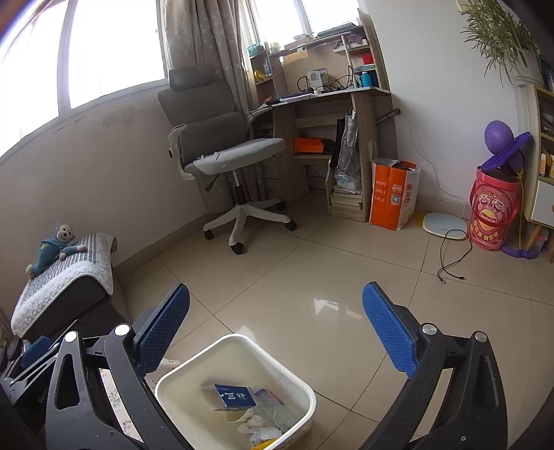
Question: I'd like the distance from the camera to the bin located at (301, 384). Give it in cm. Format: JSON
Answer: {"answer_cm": 24.6}

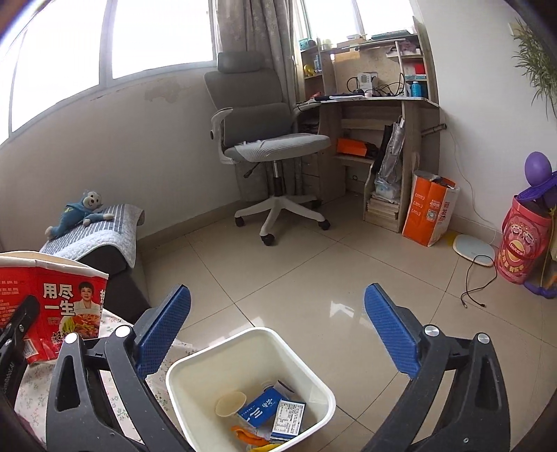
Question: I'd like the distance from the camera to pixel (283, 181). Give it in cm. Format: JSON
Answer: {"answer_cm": 123.7}

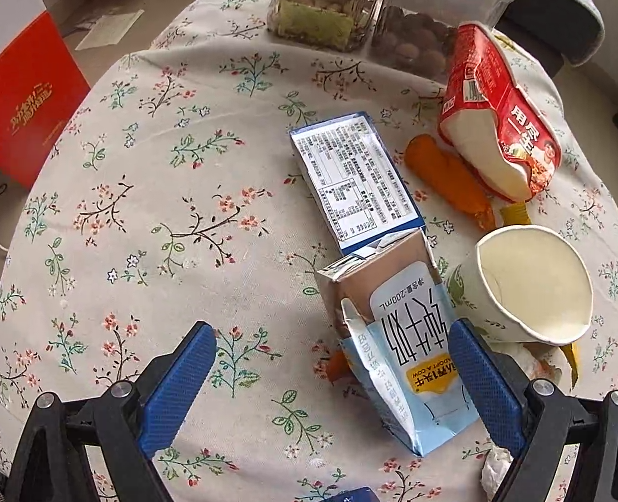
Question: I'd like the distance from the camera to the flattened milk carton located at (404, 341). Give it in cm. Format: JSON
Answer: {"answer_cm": 13.9}

